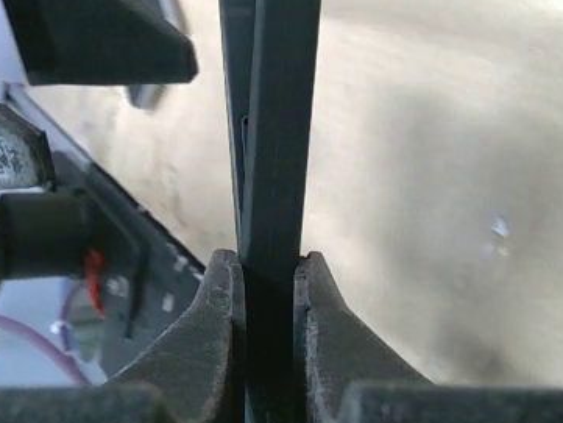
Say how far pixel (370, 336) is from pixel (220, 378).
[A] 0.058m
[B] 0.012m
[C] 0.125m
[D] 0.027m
[D]
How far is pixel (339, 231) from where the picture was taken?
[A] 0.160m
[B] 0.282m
[B]
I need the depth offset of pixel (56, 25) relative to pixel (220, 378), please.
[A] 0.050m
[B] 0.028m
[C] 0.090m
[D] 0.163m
[D]
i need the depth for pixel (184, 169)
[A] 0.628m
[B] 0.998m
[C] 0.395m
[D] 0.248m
[C]
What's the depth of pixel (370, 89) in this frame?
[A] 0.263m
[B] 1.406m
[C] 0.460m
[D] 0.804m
[A]
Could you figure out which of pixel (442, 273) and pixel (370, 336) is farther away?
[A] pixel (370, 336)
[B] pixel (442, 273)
[B]
